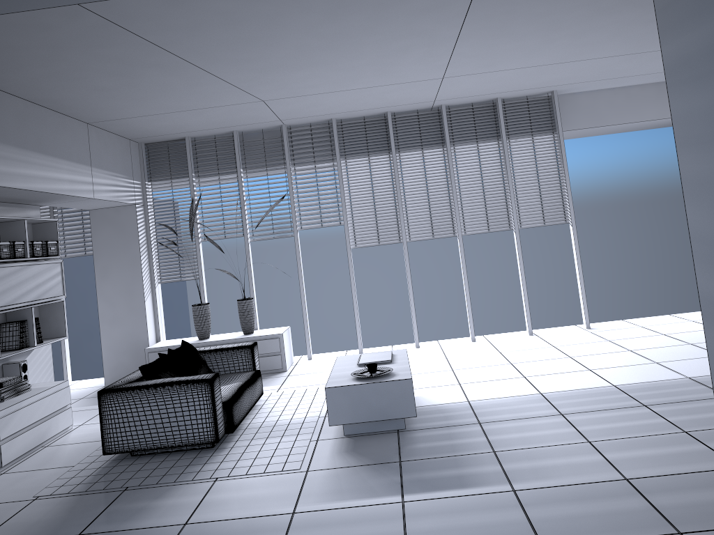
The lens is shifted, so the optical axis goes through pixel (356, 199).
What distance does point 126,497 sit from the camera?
3882 millimetres

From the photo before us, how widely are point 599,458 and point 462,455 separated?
82cm

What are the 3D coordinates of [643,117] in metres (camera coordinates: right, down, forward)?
(3.81, -1.09, 8.15)

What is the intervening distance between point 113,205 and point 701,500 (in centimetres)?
677

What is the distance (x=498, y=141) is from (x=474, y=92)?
0.87 meters

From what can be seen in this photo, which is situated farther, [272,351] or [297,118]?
[297,118]

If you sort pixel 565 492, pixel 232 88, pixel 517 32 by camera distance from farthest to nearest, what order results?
1. pixel 232 88
2. pixel 517 32
3. pixel 565 492

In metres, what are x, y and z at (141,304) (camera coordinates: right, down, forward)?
(-2.70, 1.32, 7.70)

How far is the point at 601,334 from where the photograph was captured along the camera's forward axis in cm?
724

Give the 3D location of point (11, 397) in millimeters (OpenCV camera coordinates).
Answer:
(-2936, 1686, 5222)

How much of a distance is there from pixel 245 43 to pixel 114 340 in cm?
471

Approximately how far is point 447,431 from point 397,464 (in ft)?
2.14

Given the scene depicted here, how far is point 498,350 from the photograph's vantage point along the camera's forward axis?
7041 millimetres

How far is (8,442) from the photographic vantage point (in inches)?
189

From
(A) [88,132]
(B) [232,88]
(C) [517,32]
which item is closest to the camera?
(C) [517,32]

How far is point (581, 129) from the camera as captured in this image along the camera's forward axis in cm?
825

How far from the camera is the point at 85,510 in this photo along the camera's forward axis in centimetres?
376

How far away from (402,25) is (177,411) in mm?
3391

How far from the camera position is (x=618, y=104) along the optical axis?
818 cm

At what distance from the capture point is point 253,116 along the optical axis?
7.36m

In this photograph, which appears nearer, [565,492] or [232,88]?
[565,492]

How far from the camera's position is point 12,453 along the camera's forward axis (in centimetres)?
484
